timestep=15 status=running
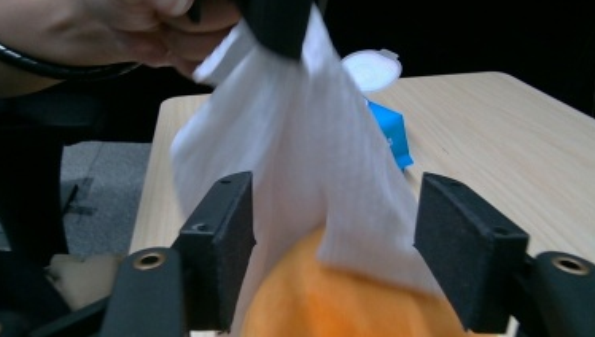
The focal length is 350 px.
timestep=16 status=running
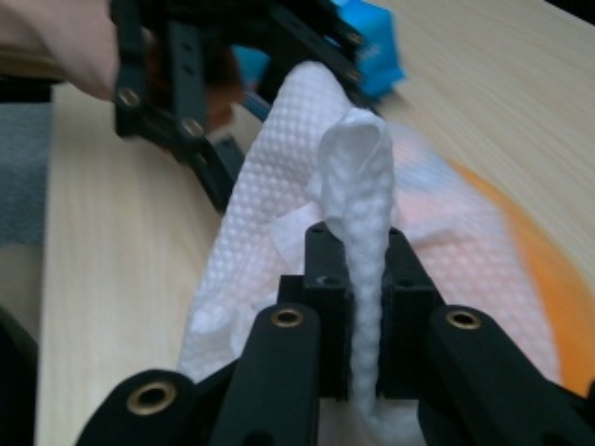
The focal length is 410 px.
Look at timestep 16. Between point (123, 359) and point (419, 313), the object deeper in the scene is point (123, 359).
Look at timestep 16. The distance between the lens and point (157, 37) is 16 centimeters.
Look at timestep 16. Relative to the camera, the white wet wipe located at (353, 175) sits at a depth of 9 centimeters.
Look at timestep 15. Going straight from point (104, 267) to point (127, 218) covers 101 centimeters.
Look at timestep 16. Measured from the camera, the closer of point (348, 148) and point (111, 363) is point (348, 148).
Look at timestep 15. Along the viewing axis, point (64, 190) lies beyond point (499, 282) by 132 centimeters.
